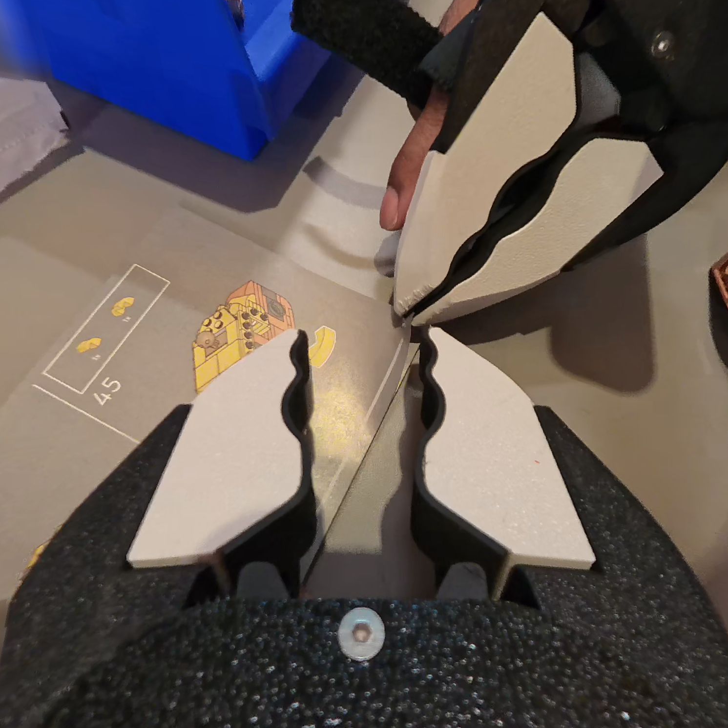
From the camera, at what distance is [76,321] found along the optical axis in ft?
0.520

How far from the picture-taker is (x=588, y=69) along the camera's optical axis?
0.121 m

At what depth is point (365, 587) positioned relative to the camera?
5.43 inches

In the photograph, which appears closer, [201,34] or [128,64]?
[201,34]

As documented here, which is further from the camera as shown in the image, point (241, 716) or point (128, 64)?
point (128, 64)

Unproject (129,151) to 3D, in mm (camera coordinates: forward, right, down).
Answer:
(187, -110, -100)

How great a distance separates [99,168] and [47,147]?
2.3 centimetres

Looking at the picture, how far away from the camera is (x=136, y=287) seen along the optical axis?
0.165 metres

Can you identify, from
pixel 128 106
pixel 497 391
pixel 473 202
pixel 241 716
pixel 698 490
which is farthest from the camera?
pixel 128 106

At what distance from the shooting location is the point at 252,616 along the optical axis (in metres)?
0.050

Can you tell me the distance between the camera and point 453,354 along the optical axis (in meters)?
0.110

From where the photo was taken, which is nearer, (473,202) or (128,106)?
(473,202)

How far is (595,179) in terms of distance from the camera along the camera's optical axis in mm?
123

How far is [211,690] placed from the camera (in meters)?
0.044

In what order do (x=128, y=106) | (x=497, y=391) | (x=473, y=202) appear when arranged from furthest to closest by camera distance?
(x=128, y=106) → (x=473, y=202) → (x=497, y=391)

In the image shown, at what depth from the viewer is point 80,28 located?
0.497 feet

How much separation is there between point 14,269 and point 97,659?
177mm

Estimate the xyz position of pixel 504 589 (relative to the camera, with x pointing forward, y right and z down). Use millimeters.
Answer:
(63, 23, 36)

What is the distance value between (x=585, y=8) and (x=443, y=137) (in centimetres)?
4.6

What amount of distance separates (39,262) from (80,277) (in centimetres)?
1.9

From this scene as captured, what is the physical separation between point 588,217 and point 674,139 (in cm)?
3.0

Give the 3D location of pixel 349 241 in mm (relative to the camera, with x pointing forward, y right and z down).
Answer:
(182, -6, -56)

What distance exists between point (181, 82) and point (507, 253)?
0.142 meters
